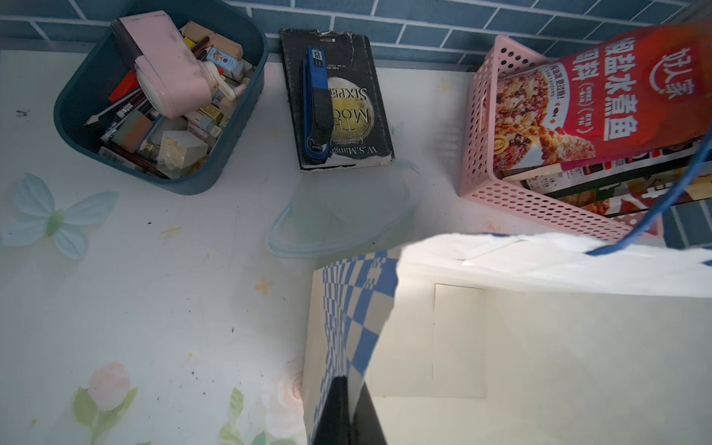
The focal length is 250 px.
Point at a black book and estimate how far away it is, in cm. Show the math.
Pixel: (362, 147)
Edge pixels: (326, 32), (347, 167)
Size in pixels = √((347 - 326)² + (167 - 32)²) = 137 px
Physical size ≈ 21.4 cm
Depth = focal length × physical size / size in pixels = 250 × 21.4 / 137 = 39.1 cm
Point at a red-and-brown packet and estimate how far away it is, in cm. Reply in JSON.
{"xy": [619, 99], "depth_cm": 33.0}
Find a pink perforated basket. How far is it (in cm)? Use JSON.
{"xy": [510, 58], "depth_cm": 43.3}
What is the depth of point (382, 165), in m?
0.408
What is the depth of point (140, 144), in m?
0.302
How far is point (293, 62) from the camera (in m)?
0.379
